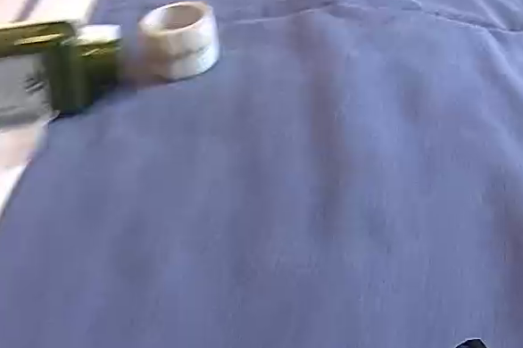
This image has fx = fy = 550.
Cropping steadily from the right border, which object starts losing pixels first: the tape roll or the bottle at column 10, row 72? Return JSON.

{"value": "the tape roll"}

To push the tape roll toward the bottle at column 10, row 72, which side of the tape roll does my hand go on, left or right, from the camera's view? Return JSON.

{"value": "right"}

